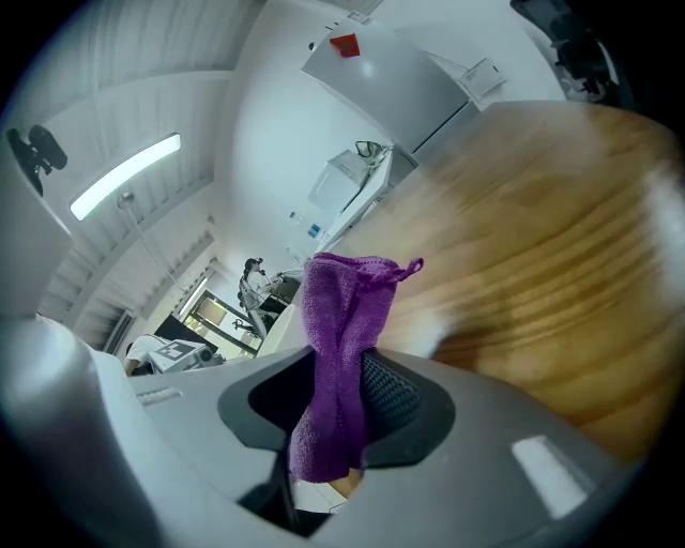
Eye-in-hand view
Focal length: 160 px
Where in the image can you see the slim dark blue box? I can't see the slim dark blue box here.
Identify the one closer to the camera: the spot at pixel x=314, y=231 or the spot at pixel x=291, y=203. The spot at pixel x=314, y=231.
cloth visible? Yes.
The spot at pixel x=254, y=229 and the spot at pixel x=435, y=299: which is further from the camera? The spot at pixel x=254, y=229.
